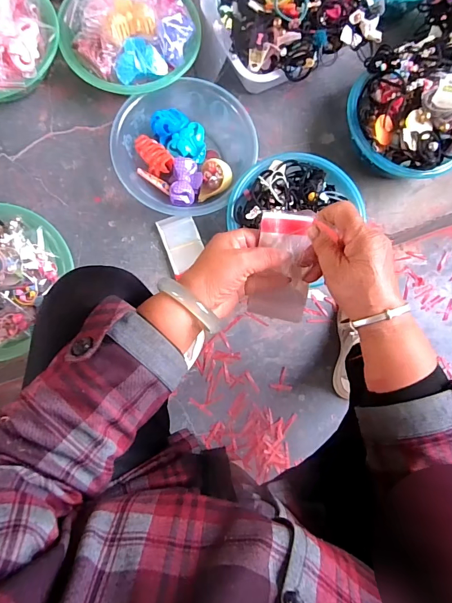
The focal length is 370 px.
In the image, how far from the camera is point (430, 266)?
35.42 inches

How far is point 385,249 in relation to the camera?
1.069ft

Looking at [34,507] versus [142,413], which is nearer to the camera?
[34,507]

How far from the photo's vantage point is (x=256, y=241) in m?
0.382

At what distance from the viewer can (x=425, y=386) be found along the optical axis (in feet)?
1.022

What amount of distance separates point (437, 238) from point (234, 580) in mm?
922

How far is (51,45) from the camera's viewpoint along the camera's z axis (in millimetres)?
616

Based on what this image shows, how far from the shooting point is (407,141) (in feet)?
2.030

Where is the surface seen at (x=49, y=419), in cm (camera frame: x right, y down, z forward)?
(-14.2, 9.5, 29.9)

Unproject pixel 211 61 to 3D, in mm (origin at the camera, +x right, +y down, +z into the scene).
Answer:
(-26, -432, 667)

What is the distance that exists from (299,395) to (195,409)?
0.233 metres

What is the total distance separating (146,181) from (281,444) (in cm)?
60.4

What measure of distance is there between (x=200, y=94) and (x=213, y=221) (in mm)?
221

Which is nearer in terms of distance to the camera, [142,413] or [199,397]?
[142,413]

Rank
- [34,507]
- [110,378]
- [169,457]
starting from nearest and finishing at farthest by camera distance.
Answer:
[34,507] < [110,378] < [169,457]

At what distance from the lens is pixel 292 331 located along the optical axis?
2.774 ft

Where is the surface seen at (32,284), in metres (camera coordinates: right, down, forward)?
(-0.296, -0.026, 0.566)

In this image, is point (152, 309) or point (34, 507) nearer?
point (34, 507)

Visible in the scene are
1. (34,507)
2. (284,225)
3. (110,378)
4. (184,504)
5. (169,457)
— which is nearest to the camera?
(34,507)

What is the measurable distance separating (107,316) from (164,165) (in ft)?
1.292

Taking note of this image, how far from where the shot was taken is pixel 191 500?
28.6 centimetres

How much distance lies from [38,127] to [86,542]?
0.684 m

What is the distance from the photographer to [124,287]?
0.411 meters
